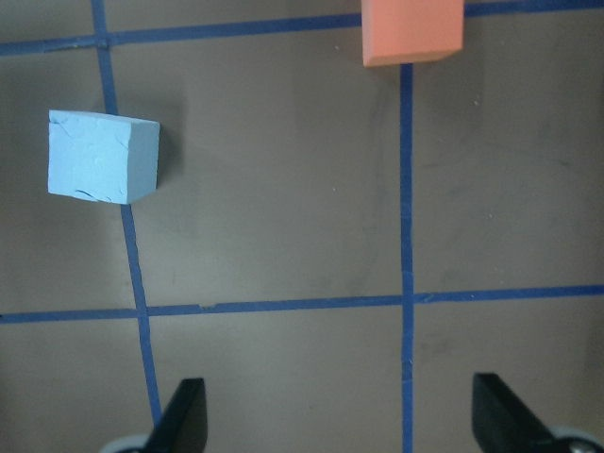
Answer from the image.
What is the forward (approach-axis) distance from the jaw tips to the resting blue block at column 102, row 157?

Approx. 16.3cm.

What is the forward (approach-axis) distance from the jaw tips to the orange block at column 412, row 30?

Approx. 14.1cm.

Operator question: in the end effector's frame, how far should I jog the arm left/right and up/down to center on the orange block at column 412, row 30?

It's 5.8cm right and 16.9cm up.

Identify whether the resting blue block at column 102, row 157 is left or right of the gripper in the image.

Left, as far as I can tell.

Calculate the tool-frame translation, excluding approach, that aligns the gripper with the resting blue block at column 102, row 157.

Shift 15.6cm left and 9.0cm up.

